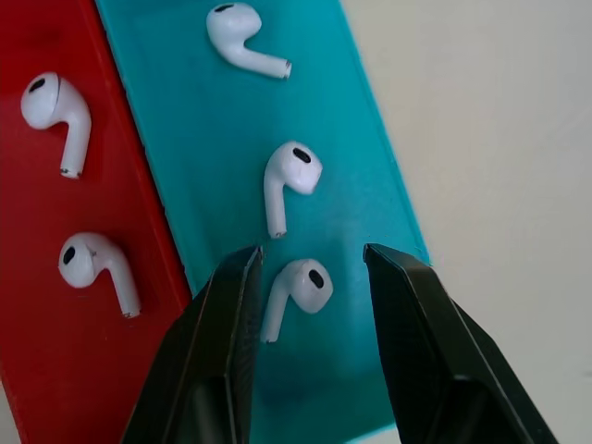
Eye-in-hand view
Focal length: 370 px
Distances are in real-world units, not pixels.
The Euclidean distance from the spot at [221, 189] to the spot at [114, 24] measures 68mm.
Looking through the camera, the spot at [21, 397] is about 113mm away.
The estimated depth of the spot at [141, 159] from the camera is 124mm.
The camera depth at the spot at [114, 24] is 124mm.
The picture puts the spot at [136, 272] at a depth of 120mm.
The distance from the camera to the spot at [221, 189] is 125mm.
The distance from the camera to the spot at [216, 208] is 124mm.
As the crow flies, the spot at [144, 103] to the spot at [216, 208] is 45mm.
